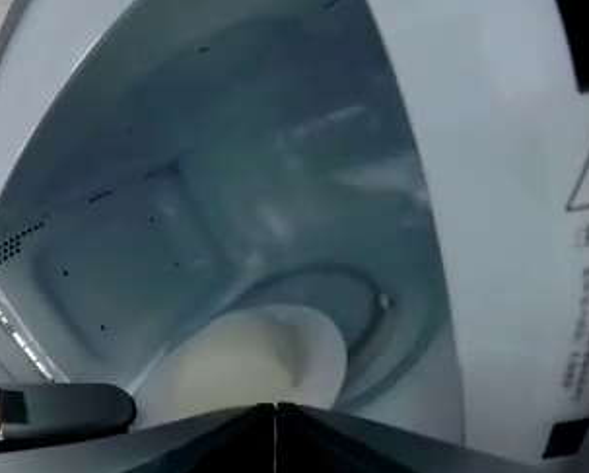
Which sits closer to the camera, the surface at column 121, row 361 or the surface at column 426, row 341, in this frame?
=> the surface at column 426, row 341
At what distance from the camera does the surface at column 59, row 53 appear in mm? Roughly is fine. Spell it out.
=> fifty-six millimetres
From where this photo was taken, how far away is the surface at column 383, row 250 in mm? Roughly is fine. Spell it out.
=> two hundred eighty-six millimetres
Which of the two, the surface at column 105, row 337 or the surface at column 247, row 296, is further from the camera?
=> the surface at column 247, row 296
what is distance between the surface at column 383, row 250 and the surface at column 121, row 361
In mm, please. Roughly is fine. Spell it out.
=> two hundred eighty-one millimetres
